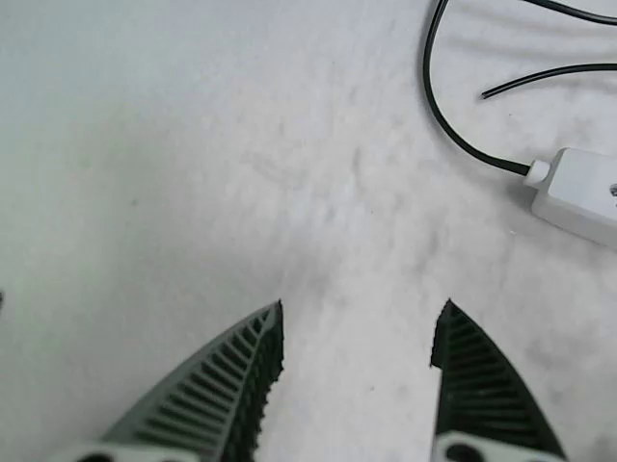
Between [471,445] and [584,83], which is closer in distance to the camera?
[471,445]

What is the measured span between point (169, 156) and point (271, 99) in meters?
0.05

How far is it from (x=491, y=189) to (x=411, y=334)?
6.5 cm

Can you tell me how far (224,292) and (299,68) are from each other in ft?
0.33

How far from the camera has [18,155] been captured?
19.8 cm

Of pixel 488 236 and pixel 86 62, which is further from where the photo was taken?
pixel 86 62

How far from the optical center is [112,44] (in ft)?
0.67

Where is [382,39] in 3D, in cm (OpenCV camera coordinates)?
(3.6, -8.1, 19.2)

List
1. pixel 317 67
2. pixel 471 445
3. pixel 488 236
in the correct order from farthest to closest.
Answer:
pixel 317 67, pixel 488 236, pixel 471 445

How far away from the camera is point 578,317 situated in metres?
0.16

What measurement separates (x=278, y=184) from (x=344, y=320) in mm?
61

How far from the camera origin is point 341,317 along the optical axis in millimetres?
168

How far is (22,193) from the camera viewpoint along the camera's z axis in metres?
0.19

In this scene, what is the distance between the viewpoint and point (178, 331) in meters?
0.17

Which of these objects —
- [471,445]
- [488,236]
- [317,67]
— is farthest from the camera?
[317,67]

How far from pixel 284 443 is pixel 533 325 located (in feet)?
0.33

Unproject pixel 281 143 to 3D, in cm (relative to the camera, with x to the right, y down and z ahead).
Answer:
(-0.8, -3.5, 18.6)

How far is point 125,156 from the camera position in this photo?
0.19 m

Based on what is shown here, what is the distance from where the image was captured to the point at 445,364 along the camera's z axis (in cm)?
10.3

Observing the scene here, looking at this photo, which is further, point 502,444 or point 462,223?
point 462,223

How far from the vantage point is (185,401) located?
8.8 cm

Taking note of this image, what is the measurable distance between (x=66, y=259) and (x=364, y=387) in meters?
0.13

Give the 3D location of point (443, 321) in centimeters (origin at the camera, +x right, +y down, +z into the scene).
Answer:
(3.8, 2.6, 11.7)
